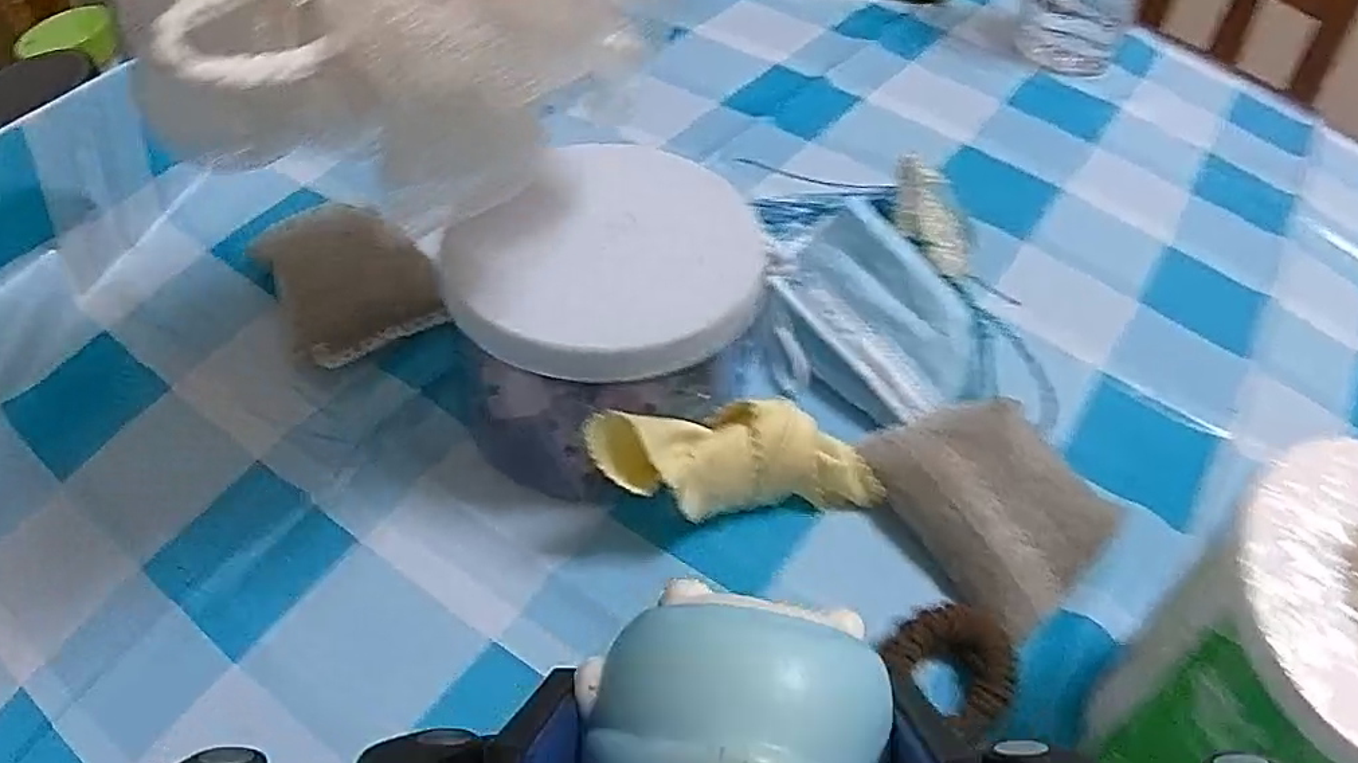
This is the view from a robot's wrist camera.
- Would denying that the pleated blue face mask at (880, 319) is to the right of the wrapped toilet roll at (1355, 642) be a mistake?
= no
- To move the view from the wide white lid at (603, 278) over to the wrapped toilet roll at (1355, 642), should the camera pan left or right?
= right
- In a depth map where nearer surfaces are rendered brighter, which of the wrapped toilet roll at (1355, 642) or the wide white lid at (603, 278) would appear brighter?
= the wrapped toilet roll
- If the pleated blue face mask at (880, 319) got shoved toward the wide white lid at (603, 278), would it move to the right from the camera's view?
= no
